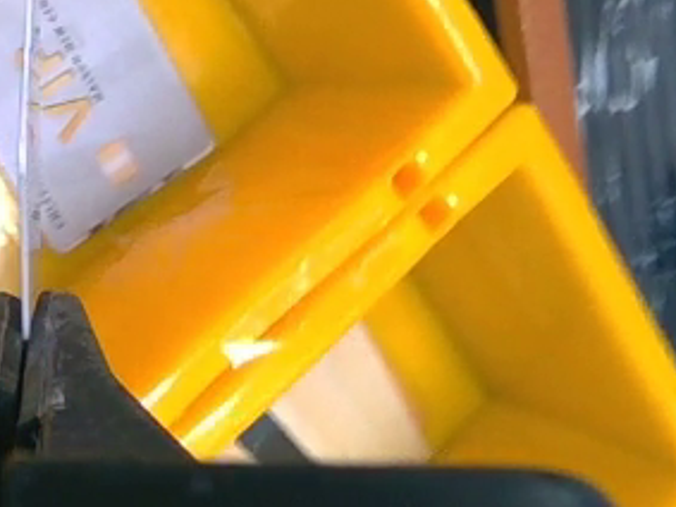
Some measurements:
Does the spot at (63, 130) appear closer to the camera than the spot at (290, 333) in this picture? No.
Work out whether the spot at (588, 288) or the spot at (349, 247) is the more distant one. The spot at (588, 288).
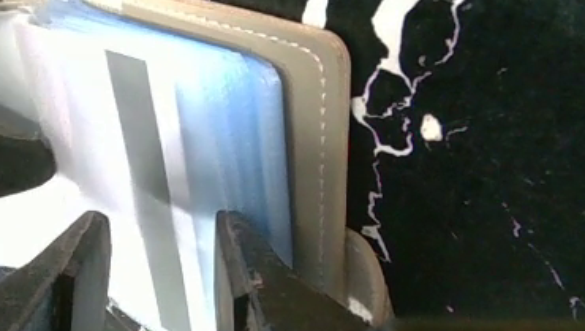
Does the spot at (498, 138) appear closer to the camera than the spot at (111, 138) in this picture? Yes.
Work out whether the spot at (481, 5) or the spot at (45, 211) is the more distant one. The spot at (45, 211).
